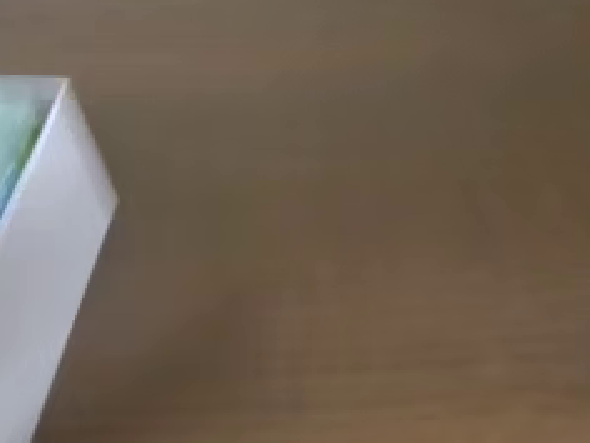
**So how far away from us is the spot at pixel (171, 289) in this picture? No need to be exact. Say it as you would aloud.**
forty-six centimetres

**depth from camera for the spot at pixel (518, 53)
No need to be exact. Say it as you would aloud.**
fifty-six centimetres

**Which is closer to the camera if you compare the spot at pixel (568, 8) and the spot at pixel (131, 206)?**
the spot at pixel (131, 206)

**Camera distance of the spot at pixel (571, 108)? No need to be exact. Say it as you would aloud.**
fifty-two centimetres

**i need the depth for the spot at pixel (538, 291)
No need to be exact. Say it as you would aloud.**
forty-three centimetres

